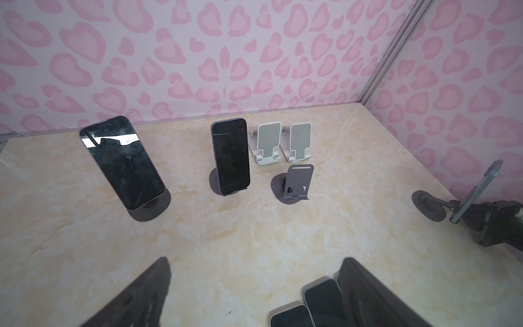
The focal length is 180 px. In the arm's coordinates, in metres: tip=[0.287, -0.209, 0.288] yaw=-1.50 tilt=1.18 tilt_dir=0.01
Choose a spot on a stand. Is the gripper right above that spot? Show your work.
Stand: pixel (291, 183)
Where the gripper would land: (227, 313)
Error right in the image ≈ 0.117 m
Error up in the image ≈ 0.207 m
Image right, in the arm's axes = (cos(yaw), sin(yaw)) = (cos(-1.50), sin(-1.50)) = (0.071, -0.997)
Image up, in the arm's axes = (-sin(yaw), cos(yaw)) = (0.997, 0.071)
Move = error right × image right + error up × image up = 0.117 × (0.071, -0.997) + 0.207 × (0.997, 0.071) = (0.215, -0.102) m
Goal = tip + move = (0.287, -0.209) + (0.215, -0.102) = (0.502, -0.311) m
Length of the move = √(0.215² + (-0.102)²) = 0.238 m
Lined up (within 0.02 m)? 0.238 ≥ 0.02, so no
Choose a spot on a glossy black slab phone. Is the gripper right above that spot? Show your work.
Glossy black slab phone: pixel (295, 317)
Where the gripper would land: (227, 313)
Error right in the image ≈ 0.113 m
Error up in the image ≈ -0.005 m
Image right, in the arm's axes = (cos(yaw), sin(yaw)) = (cos(-1.50), sin(-1.50)) = (0.071, -0.997)
Image up, in the arm's axes = (-sin(yaw), cos(yaw)) = (0.997, 0.071)
Move = error right × image right + error up × image up = 0.113 × (0.071, -0.997) + (-0.005) × (0.997, 0.071) = (0.003, -0.113) m
Goal = tip + move = (0.287, -0.209) + (0.003, -0.113) = (0.290, -0.322) m
Length of the move = √(0.003² + (-0.113)²) = 0.113 m
Lined up (within 0.02 m)? 0.113 ≥ 0.02, so no
